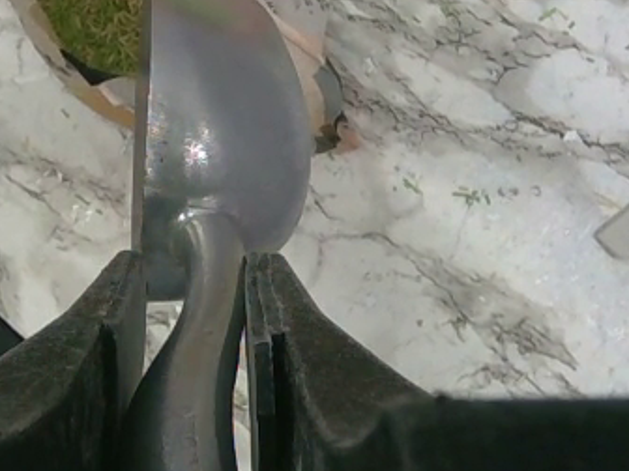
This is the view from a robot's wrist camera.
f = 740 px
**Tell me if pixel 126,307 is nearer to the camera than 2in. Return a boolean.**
false

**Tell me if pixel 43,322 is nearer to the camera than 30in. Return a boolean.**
true

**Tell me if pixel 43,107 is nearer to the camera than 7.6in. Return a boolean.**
false

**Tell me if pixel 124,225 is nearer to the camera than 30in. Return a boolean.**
true

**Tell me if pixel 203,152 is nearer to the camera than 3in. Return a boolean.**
false

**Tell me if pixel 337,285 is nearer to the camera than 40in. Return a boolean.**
true

